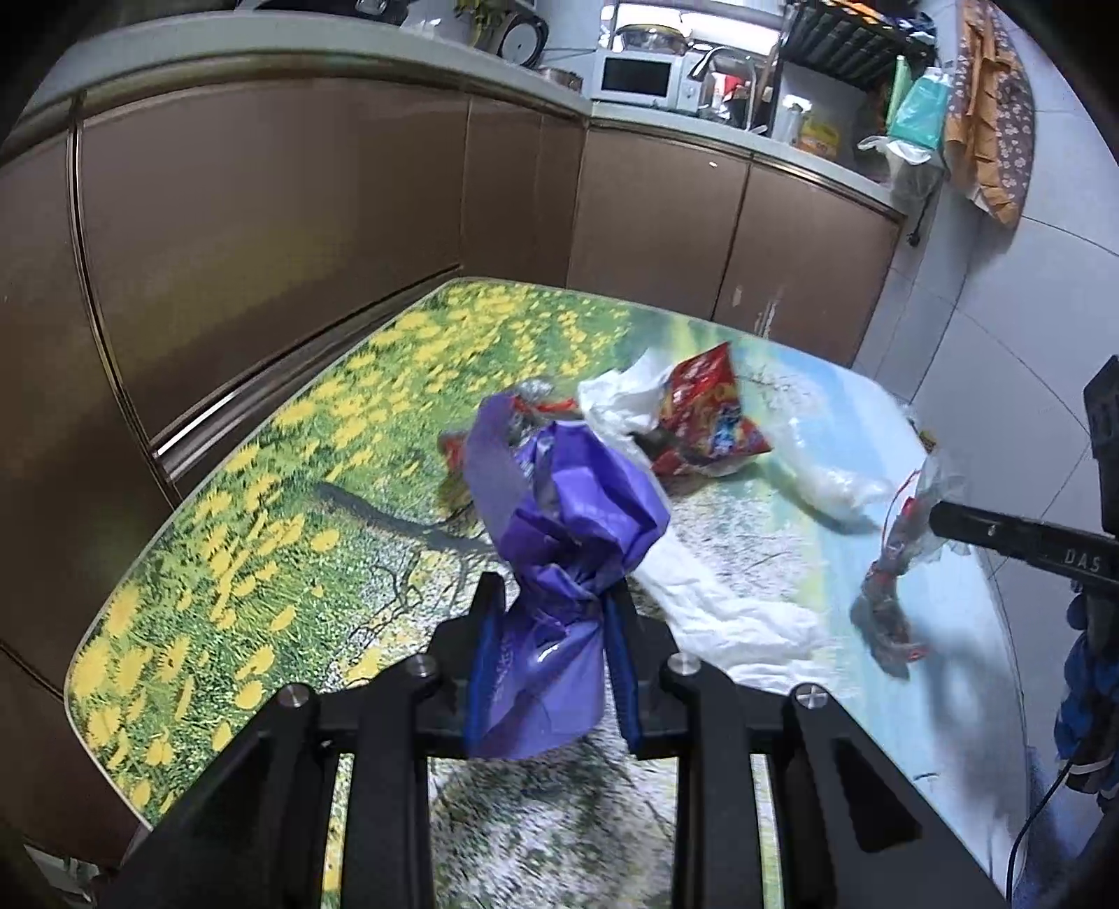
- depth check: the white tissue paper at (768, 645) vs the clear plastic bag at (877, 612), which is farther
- the clear plastic bag
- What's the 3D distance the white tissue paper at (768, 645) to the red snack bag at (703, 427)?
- 5.4 inches
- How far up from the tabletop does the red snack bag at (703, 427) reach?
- 2.7 inches
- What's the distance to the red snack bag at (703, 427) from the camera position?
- 9.7 inches
